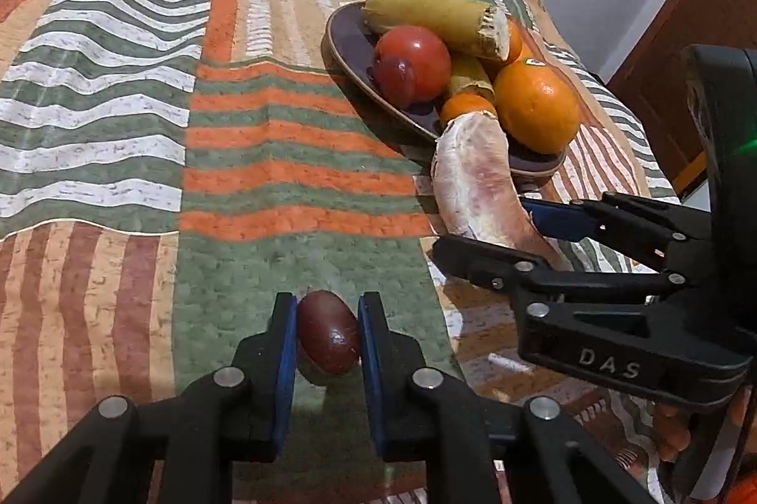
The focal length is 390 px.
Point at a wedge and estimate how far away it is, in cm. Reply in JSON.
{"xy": [474, 186], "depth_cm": 17.0}
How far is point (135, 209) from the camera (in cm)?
14.6
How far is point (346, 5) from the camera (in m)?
0.26
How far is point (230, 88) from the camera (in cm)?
19.7
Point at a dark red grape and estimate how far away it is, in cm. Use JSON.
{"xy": [328, 331], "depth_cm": 11.1}
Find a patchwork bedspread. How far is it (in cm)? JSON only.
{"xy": [93, 155], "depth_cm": 15.3}
